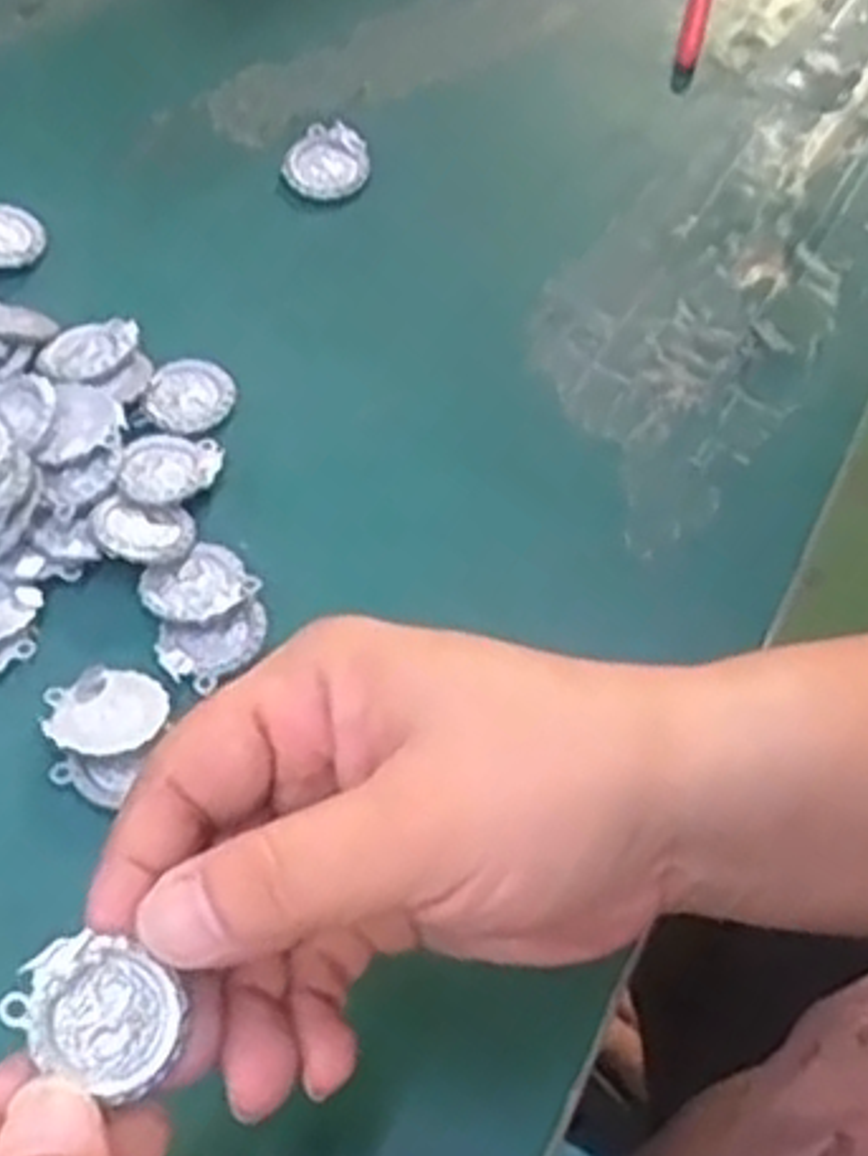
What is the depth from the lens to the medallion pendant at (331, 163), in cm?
47.4
